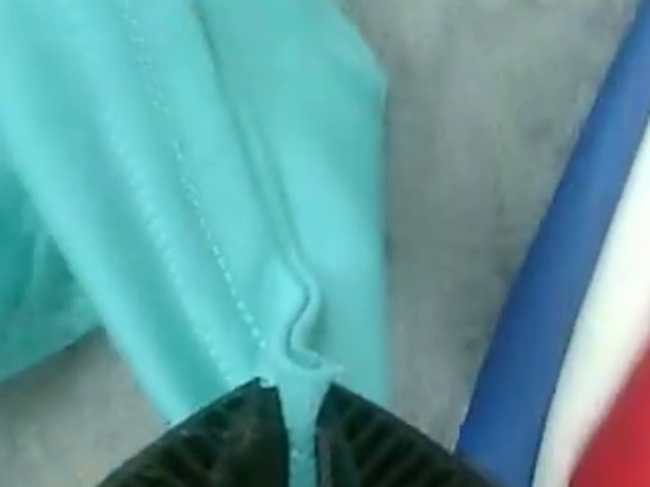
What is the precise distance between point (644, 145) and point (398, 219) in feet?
0.159

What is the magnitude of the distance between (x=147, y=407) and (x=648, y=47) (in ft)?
0.388

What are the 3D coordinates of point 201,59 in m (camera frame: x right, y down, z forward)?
(-0.019, -0.029, 0.144)

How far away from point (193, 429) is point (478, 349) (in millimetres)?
86

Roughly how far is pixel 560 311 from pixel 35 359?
100 mm

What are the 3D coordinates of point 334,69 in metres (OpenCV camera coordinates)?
(0.002, -0.030, 0.156)

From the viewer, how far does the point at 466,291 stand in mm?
184

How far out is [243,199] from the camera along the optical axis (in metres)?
0.143

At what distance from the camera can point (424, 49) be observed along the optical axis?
6.75 inches

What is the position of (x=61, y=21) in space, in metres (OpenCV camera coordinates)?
(-0.040, -0.033, 0.140)

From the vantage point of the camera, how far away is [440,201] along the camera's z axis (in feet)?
0.586

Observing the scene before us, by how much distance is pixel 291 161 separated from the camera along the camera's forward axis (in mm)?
150

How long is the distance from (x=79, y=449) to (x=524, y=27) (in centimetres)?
12.1

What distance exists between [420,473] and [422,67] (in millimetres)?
88

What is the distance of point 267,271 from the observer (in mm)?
143

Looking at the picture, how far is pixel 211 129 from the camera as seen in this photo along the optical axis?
0.143 m

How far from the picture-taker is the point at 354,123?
156 millimetres

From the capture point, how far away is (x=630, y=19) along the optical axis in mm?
173
